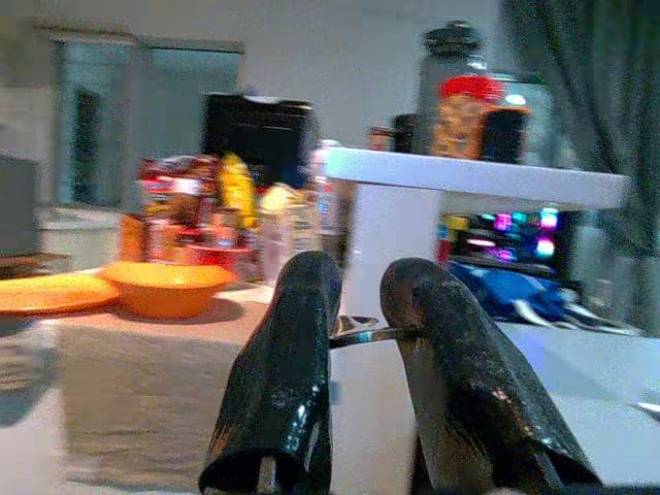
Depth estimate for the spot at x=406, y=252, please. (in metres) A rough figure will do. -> Approx. 0.48 metres
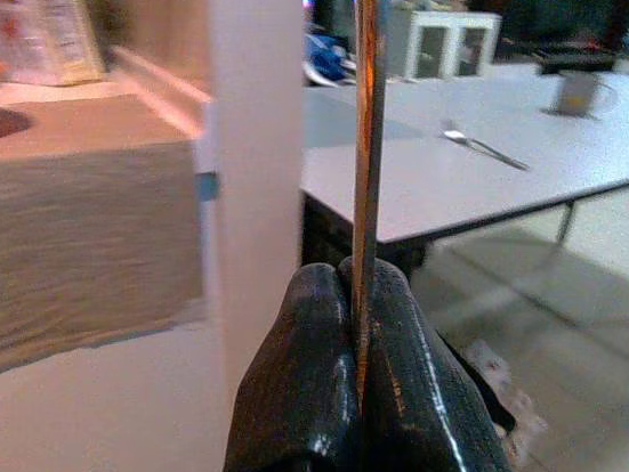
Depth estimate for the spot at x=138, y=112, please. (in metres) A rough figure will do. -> Approx. 0.52 metres
